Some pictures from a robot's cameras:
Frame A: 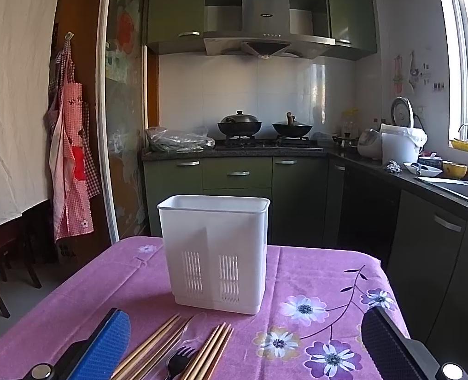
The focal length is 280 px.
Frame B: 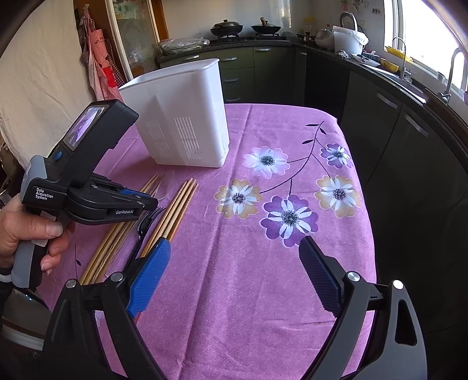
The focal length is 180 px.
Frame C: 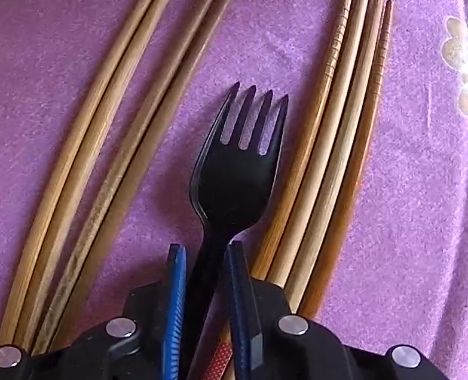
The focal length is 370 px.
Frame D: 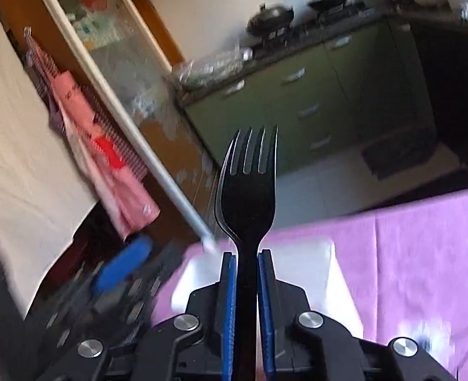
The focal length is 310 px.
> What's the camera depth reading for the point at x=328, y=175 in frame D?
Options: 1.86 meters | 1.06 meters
1.86 meters
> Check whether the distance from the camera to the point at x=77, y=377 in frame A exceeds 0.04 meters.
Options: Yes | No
Yes
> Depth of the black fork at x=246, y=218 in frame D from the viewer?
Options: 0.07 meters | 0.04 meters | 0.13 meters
0.13 meters
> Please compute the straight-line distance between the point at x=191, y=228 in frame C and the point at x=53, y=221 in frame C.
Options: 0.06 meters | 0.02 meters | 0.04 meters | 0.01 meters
0.06 meters
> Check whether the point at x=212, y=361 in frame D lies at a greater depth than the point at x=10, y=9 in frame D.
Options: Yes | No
No
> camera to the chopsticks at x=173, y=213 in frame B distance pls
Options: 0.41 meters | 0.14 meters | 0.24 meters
0.24 meters
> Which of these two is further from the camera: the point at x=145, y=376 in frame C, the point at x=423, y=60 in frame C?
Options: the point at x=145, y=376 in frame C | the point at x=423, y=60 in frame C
the point at x=423, y=60 in frame C
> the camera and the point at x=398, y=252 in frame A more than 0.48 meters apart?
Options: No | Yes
Yes
